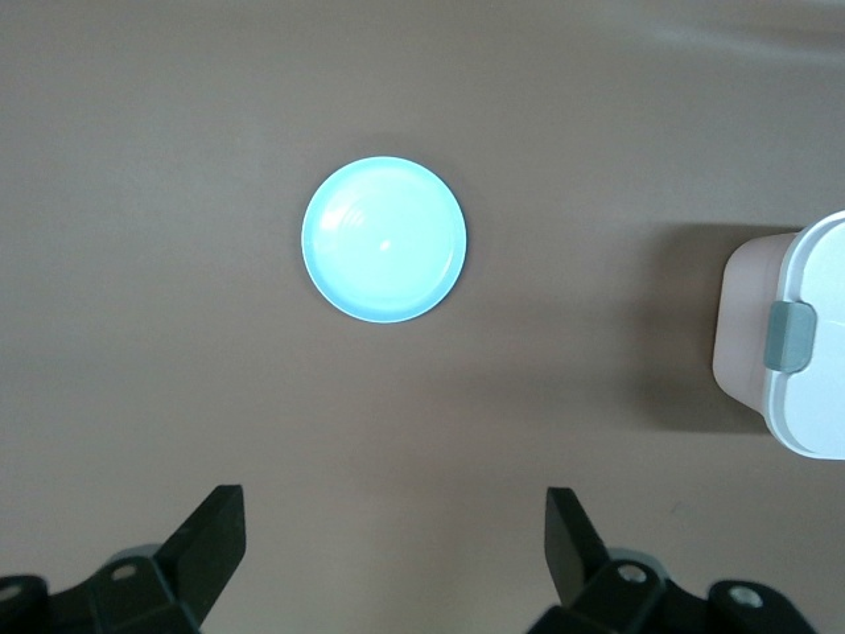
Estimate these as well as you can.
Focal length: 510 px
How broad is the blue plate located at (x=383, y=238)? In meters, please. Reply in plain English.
The blue plate located at (x=383, y=238) is roughly 0.189 m across.
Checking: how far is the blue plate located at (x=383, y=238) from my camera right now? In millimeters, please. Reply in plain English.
From where the picture was taken, the blue plate located at (x=383, y=238) is about 592 mm away.
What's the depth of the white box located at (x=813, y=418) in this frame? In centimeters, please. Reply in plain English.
The white box located at (x=813, y=418) lies at roughly 48.2 cm from the camera.
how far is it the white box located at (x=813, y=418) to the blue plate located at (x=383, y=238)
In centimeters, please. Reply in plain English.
The 3D distance between the white box located at (x=813, y=418) and the blue plate located at (x=383, y=238) comes to 47.1 cm.
